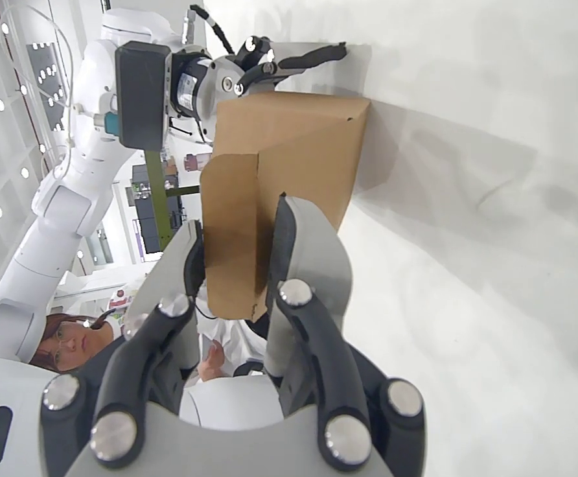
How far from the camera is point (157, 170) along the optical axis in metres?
1.011

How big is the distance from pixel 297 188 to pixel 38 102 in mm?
8229

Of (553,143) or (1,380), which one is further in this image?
(1,380)

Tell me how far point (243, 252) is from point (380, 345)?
20.6 centimetres

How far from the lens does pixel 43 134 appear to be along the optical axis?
5.895m

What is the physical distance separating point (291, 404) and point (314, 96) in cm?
20.0

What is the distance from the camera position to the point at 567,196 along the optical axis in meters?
0.132

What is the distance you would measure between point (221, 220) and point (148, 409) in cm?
7.4

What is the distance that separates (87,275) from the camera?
5.726m

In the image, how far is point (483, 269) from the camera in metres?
0.176

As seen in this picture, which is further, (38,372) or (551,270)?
(38,372)

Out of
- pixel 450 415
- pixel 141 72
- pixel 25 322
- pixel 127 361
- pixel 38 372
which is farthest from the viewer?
pixel 25 322

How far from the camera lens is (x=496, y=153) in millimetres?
154

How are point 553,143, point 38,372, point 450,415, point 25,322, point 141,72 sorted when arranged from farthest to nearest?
point 25,322
point 38,372
point 450,415
point 141,72
point 553,143

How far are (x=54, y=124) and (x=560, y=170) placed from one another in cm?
833.0

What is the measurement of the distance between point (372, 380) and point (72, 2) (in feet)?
25.517

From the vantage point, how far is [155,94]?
19.0 centimetres

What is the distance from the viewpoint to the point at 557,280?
0.468 ft

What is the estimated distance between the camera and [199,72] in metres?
0.233

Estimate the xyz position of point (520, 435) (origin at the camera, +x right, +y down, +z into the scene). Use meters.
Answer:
(0.125, 0.106, 0.175)

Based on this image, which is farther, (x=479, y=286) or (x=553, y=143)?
(x=479, y=286)

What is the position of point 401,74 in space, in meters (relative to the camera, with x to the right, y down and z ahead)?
(0.070, -0.102, 0.194)

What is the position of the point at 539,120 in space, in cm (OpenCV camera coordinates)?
(10.5, -4.9, 13.4)
